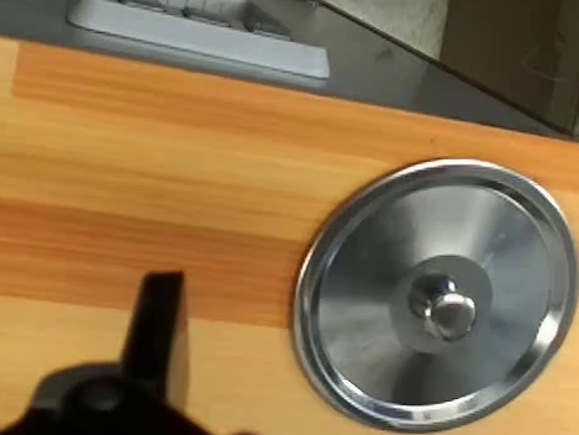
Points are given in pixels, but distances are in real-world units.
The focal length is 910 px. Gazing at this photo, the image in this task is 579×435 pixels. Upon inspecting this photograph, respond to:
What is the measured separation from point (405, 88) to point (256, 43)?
0.226 ft

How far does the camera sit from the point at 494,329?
312 mm

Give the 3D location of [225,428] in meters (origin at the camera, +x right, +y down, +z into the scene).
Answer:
(-0.022, 0.071, 0.305)

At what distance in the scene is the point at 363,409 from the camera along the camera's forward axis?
0.311 metres

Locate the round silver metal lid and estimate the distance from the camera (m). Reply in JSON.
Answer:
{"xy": [437, 297], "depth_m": 0.302}

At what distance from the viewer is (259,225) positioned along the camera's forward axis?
0.929 feet

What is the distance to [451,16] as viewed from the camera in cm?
86.8

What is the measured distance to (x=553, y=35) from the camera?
0.635 meters

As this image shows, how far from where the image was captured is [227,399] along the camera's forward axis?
0.302 meters

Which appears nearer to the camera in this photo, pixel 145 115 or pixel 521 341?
pixel 145 115

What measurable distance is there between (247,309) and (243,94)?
0.070m

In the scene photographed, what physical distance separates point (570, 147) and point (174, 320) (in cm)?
19.9

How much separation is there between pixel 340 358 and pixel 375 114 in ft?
0.274

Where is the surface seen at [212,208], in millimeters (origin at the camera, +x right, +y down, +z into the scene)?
(-24, -3, 278)

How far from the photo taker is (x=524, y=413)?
32.9 centimetres

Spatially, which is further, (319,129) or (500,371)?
(500,371)

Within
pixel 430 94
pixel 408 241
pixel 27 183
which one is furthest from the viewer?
pixel 430 94

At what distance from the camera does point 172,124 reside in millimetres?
267
